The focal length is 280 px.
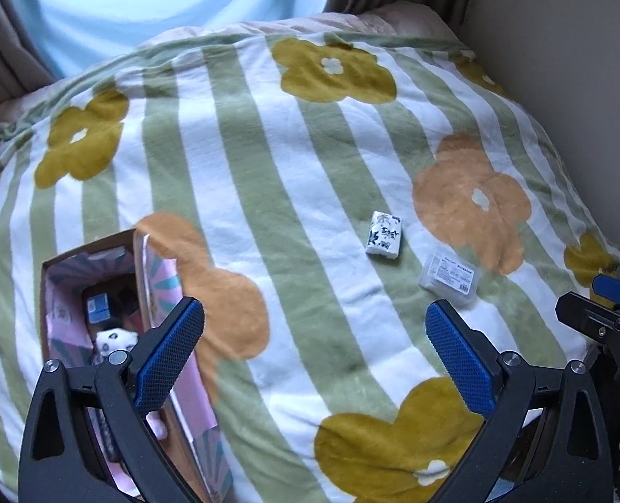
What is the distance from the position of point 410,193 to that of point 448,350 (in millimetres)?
387

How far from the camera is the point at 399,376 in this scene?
12.42 inches

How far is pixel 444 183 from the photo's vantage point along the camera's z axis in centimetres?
44.4

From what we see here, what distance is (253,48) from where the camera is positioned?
19.21 inches

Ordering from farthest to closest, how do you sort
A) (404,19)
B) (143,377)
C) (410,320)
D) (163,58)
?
(404,19), (163,58), (410,320), (143,377)

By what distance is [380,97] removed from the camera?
47.6cm

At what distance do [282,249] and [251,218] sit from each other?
0.067 metres

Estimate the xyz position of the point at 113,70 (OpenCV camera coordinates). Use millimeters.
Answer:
(-471, -408, 417)

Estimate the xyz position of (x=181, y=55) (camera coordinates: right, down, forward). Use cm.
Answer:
(-28.8, -41.8, 43.9)

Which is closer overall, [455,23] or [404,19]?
[404,19]

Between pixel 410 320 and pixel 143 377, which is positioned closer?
pixel 143 377

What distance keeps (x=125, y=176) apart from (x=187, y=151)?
0.119 meters

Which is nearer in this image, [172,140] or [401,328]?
[401,328]

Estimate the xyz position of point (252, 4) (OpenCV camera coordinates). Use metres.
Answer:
(-0.210, -0.852, 0.656)

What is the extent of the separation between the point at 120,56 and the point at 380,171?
70.0 cm

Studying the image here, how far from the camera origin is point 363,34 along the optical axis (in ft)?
1.822

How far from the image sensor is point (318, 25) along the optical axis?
551mm

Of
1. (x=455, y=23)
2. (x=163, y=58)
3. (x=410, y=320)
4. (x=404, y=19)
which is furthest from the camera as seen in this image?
(x=455, y=23)

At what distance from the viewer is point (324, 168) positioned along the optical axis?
425 millimetres

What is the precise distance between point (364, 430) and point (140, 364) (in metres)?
0.292

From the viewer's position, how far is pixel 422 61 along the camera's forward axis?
0.568 meters

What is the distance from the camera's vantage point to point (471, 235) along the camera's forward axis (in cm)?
40.7

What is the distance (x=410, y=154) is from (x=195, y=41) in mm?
546
